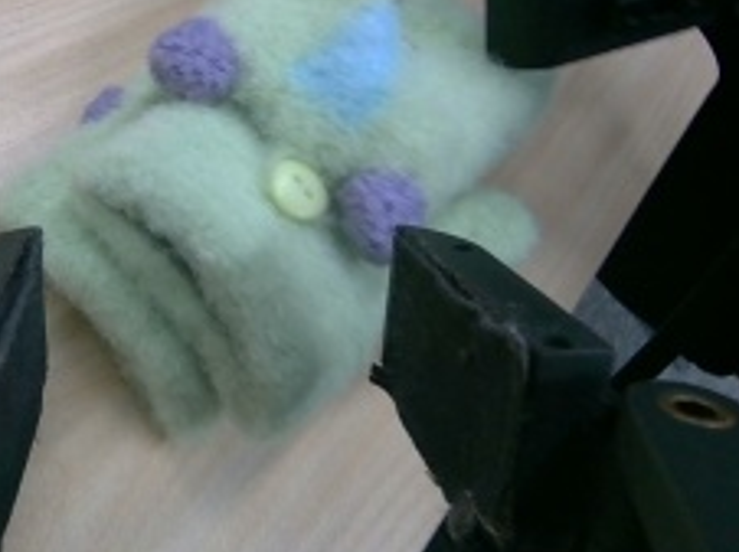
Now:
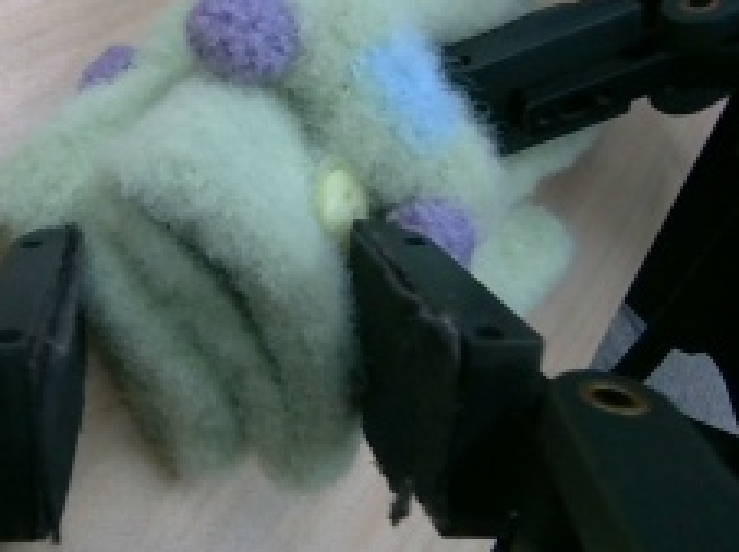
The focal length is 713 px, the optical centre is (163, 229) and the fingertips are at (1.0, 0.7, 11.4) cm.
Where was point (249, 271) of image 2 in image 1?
[183, 239]
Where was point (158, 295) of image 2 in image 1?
[128, 277]
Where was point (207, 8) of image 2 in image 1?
[162, 42]
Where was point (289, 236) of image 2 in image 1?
[217, 209]
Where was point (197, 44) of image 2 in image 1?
[157, 71]
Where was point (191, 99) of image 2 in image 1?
[151, 118]
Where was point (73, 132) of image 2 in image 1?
[64, 156]
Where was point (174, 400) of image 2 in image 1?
[150, 370]
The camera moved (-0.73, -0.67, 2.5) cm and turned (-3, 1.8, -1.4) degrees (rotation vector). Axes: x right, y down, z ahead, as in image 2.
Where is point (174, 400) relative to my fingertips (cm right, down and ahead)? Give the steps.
Match in image 1: (150, 370)
Lens distortion: small
Corrected for the turn = (150, 370) rotated by (3, -1.8, 1.4) degrees = (125, 331)
Disparity in y = 331 - 400 = -69 px
Pixels from centre = 331 - 229 = 102 px
Depth = (focal length × move down - pixels from centre × move ahead) / disparity = (713 × (-0.67) - 102 × 2.5) / (-69) = (-477.71 - 255) / (-69) = -732.71 / (-69) = 10.6 cm
Right of the camera = (x - centre x) × depth / focal length = (174 - 163) × 10.6 / 713 = 0.2 cm
Down from the camera = (y - centre y) × depth / focal length = (400 - 229) × 10.6 / 713 = 2.5 cm
Offset = (right, down, depth) - fingertips = (0.2, 2.5, 10.6) - (1.0, 0.7, 11.4) = (-0.8, 1.8, -0.8) cm
Would closing now pinch that exact spot? maybe
